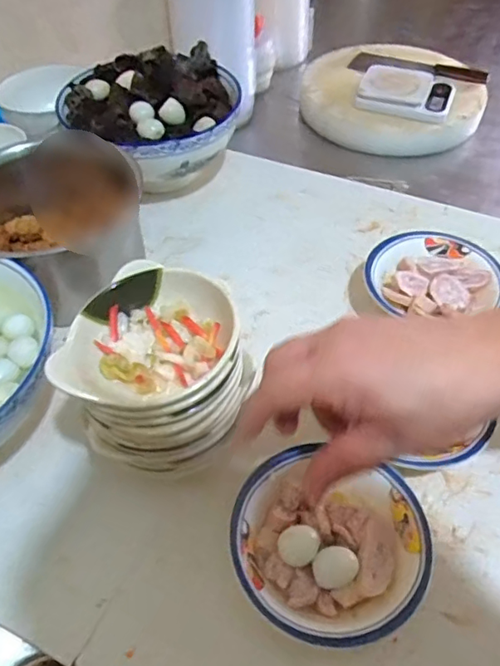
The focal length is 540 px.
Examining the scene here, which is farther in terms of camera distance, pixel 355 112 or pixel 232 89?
pixel 355 112

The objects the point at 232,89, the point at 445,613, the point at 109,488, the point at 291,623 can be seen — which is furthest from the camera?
the point at 232,89

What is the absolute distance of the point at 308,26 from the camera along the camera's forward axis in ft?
4.51

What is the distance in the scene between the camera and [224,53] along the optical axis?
1136 mm

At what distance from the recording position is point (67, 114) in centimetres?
59.2

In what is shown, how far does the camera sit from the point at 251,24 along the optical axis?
1110 mm

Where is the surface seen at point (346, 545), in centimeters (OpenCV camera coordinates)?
(6.3, 13.9, 35.0)

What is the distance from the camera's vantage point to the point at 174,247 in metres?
0.57

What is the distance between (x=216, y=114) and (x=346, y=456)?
43.3cm

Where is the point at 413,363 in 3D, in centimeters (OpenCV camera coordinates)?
(8.4, 1.6, 27.5)

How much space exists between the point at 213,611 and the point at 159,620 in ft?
0.12

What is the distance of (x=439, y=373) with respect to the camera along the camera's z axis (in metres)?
0.27

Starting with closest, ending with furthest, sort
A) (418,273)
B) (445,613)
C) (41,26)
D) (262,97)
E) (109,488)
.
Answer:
1. (445,613)
2. (109,488)
3. (418,273)
4. (41,26)
5. (262,97)

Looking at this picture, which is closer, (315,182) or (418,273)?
(418,273)

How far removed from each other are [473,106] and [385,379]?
1116 millimetres

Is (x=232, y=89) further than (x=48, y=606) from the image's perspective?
Yes

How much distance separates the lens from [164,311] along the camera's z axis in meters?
0.37

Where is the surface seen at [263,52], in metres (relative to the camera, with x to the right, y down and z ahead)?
(0.033, -0.671, 1.281)

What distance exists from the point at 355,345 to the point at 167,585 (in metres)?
0.22

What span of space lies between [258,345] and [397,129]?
83.6cm

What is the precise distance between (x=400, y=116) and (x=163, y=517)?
1033mm

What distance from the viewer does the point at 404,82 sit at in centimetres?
116.7

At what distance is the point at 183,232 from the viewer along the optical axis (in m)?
0.59
